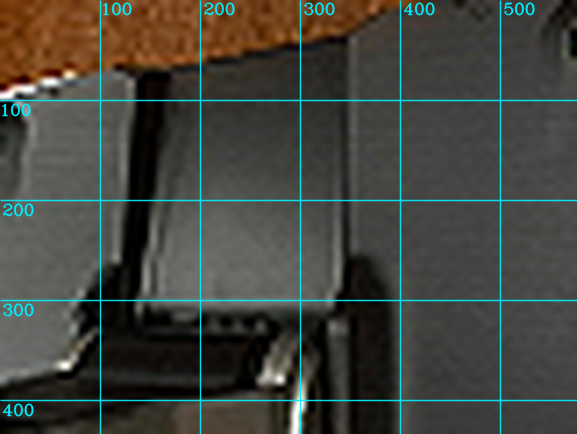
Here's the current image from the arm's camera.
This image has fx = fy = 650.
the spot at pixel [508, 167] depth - 422 millimetres
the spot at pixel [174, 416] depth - 281 millimetres
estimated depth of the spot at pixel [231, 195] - 524 millimetres
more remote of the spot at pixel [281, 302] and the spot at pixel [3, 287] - The spot at pixel [3, 287]
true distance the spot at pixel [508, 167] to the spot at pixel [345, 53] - 168 millimetres
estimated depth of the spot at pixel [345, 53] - 520 millimetres
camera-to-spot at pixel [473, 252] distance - 416 millimetres
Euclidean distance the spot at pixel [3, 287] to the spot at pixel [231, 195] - 227 millimetres
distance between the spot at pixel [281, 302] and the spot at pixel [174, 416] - 201 millimetres
